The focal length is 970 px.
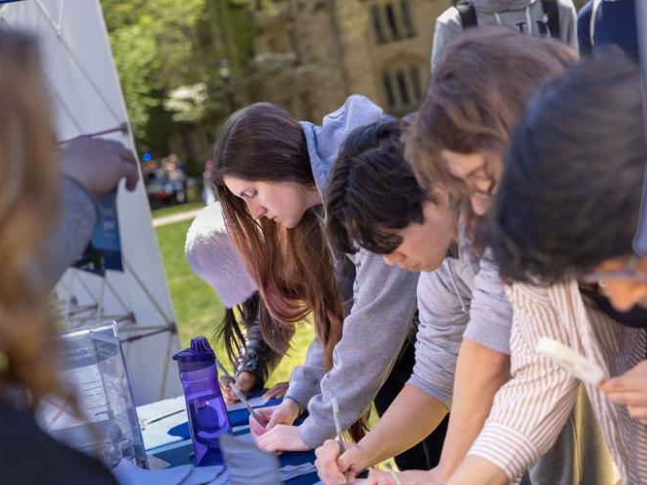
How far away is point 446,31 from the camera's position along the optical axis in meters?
3.04

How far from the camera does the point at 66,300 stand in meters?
5.70

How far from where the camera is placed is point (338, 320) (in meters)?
2.40

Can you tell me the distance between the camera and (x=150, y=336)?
433cm

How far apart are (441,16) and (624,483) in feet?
6.21

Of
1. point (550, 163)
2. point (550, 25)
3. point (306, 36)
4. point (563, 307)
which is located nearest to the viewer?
point (550, 163)

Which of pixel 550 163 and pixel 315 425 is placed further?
pixel 315 425

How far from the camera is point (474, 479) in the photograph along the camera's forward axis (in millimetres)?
1459

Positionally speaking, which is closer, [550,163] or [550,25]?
[550,163]

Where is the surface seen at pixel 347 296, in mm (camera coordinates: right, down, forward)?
(62, 137, 2449)

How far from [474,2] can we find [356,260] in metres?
1.25

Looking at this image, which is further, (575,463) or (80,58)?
(80,58)

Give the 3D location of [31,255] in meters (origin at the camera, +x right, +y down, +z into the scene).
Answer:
(-0.25, 0.01, 0.83)

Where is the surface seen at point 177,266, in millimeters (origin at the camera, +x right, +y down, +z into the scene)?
(-1718, 279, 11314)

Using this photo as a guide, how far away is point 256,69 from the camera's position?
2596cm

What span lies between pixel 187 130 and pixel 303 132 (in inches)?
1230

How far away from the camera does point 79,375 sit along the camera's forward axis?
206cm

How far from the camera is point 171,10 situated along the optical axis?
22.3 m

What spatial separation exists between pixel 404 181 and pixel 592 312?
0.39m

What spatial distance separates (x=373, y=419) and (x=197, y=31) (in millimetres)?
22723

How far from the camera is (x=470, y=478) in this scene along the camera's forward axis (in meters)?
1.46

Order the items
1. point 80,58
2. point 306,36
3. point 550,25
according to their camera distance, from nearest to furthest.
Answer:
1. point 550,25
2. point 80,58
3. point 306,36

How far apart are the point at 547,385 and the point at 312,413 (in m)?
0.70
